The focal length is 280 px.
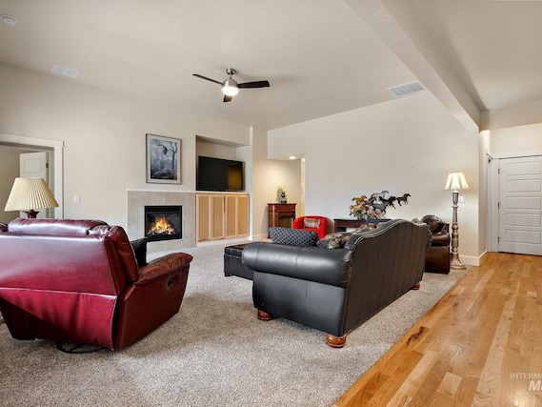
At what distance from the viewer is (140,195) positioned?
559 centimetres

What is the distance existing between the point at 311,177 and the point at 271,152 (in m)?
1.62

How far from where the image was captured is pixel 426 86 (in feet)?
10.2

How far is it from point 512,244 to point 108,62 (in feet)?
26.2

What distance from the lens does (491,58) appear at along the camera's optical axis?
325 cm

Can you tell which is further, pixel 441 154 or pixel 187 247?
pixel 187 247

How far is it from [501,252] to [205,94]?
675cm

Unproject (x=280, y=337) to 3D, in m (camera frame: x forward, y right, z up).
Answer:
(2.13, 0.07, -1.01)

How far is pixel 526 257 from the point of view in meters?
5.29

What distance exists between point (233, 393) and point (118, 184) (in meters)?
4.87

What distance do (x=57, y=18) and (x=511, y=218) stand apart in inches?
317

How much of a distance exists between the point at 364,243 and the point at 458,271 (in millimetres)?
3231

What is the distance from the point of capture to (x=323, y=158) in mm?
6610

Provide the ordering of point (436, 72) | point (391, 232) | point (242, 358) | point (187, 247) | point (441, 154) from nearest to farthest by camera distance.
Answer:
point (242, 358) → point (391, 232) → point (436, 72) → point (441, 154) → point (187, 247)

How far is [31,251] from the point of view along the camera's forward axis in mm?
1764

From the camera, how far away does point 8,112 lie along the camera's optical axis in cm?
424

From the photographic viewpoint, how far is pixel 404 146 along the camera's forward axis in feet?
17.5

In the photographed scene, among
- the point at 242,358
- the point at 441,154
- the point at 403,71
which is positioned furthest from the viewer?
the point at 441,154

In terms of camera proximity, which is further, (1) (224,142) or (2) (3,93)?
(1) (224,142)

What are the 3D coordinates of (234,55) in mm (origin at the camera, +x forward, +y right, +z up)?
(3724, -476, 1946)

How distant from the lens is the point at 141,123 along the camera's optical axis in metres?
5.61

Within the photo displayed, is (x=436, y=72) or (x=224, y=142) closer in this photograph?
(x=436, y=72)

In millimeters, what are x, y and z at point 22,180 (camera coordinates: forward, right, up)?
(3003, -2615, 242)
